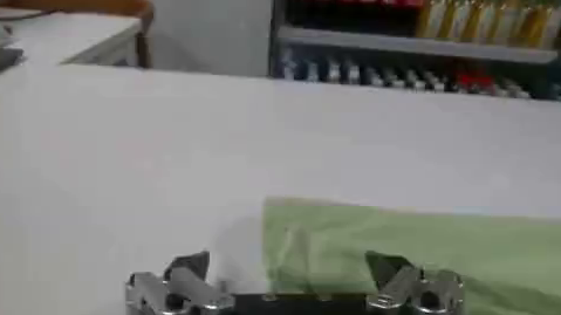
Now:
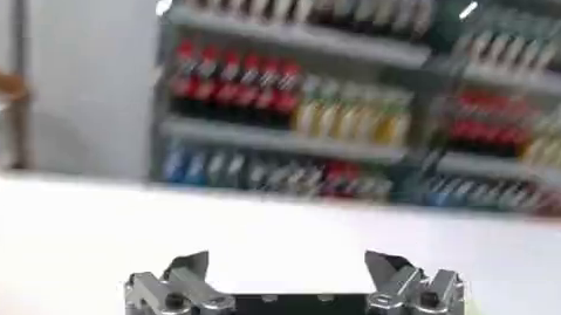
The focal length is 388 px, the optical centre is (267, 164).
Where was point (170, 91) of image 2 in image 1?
out of view
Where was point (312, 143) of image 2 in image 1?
[442, 46]
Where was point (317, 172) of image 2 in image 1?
[443, 82]
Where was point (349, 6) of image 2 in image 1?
out of view
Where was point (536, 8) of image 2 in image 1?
out of view
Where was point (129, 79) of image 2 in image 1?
out of view
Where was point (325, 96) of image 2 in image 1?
out of view
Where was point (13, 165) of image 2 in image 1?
hidden
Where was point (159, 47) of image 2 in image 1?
out of view
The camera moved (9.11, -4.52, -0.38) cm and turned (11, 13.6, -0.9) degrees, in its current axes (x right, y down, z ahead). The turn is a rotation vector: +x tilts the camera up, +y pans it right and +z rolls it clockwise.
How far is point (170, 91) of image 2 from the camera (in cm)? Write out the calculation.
In image 1: out of view, so can't triangulate
Depth ≈ 132.0 cm
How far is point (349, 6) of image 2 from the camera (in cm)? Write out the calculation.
In image 1: out of view, so can't triangulate
Depth ≈ 130.2 cm
